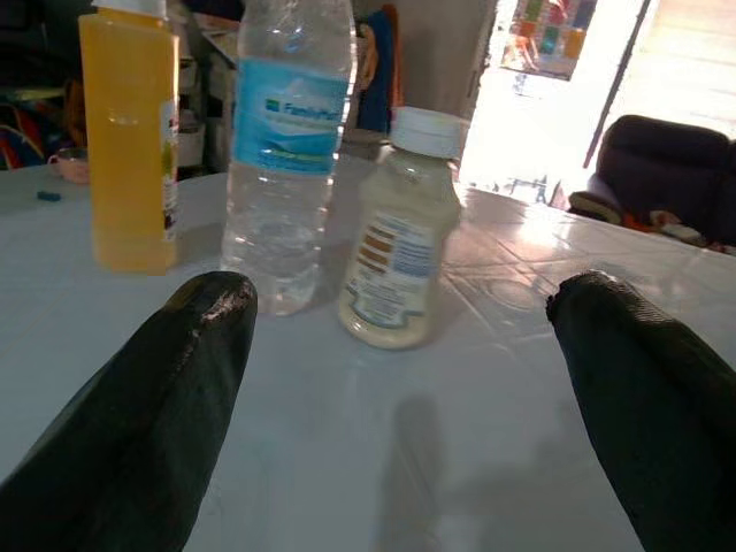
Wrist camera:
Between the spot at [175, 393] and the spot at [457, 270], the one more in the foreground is the spot at [175, 393].
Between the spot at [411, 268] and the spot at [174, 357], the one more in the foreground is the spot at [174, 357].
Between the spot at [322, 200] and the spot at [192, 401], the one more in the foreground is the spot at [192, 401].
